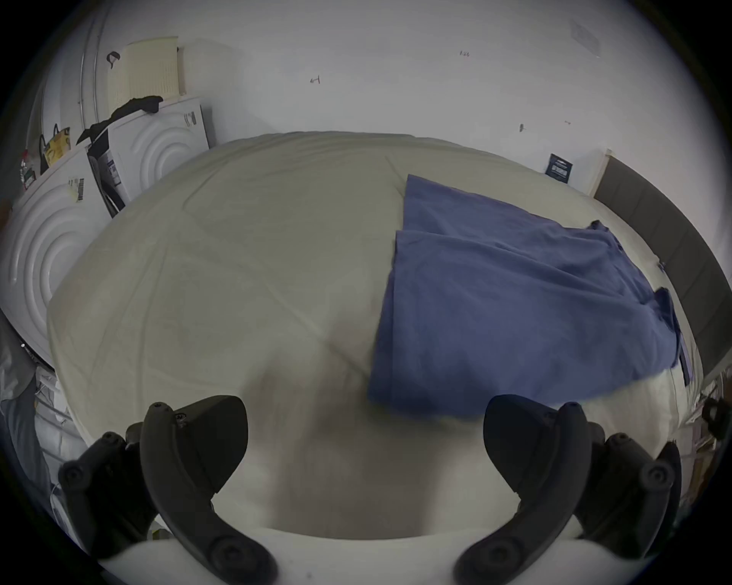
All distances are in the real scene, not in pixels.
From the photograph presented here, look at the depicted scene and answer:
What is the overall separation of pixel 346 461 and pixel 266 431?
5.3cm

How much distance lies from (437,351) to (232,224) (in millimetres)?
287

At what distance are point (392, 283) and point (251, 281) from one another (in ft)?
0.426

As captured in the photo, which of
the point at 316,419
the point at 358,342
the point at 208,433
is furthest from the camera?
the point at 358,342

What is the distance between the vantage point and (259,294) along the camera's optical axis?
0.576 feet

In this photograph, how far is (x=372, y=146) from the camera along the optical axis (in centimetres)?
51.9

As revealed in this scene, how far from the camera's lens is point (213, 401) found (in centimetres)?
6.3

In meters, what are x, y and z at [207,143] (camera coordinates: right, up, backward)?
(-0.834, 0.789, -0.747)

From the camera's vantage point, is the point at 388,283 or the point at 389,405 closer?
the point at 389,405

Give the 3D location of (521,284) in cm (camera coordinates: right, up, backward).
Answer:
(16.0, 0.9, -18.7)

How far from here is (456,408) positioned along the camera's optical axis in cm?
11.9

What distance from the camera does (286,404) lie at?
0.401 ft

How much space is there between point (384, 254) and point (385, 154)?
1.283ft

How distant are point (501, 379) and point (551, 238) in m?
0.270

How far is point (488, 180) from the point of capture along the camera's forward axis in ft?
1.329

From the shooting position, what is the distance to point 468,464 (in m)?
0.098

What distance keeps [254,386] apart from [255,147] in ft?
2.539

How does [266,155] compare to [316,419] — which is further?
[266,155]

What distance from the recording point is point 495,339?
0.490ft

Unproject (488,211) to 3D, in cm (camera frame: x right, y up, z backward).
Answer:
(18.8, 12.7, -28.4)

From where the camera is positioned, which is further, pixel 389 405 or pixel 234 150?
pixel 234 150

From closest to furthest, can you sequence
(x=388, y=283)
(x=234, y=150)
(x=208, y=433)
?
(x=208, y=433)
(x=388, y=283)
(x=234, y=150)

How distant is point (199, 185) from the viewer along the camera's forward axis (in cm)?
36.3
